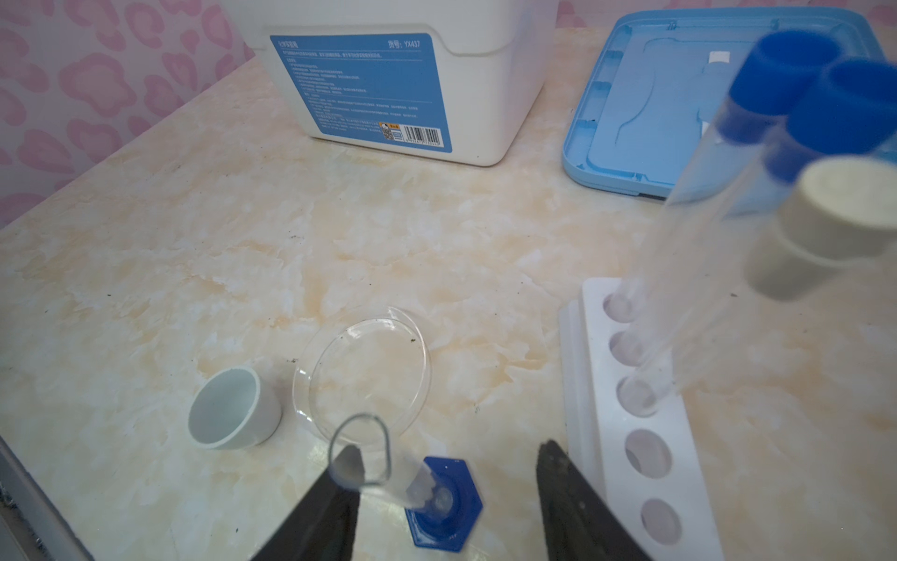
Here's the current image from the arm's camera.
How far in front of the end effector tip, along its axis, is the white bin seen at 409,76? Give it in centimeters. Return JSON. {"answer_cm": 25.4}
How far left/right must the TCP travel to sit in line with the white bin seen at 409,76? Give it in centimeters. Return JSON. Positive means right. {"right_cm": -2.7}
